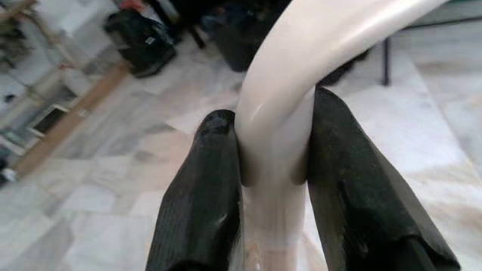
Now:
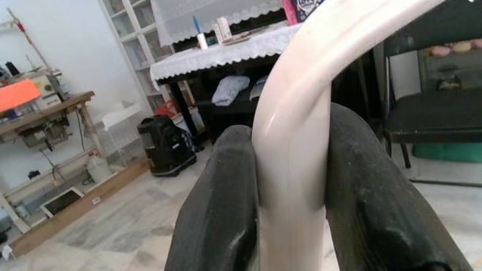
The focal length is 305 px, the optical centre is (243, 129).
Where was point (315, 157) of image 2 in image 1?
moved
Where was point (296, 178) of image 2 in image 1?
moved
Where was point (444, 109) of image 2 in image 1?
out of view
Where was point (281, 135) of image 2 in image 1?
moved
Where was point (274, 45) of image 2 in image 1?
out of view
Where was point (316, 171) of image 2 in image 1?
moved
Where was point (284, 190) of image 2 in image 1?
moved
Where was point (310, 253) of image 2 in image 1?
on the gripper
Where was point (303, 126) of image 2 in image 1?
moved
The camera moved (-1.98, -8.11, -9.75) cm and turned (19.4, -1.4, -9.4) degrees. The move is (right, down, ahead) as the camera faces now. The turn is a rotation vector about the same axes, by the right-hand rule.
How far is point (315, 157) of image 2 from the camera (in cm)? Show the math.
Match in image 1: it moved, so can't triangulate
Depth by eye ≈ 7.5 cm
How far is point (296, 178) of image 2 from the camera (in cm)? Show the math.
Match in image 1: it moved, so can't triangulate
Depth by eye ≈ 7.7 cm
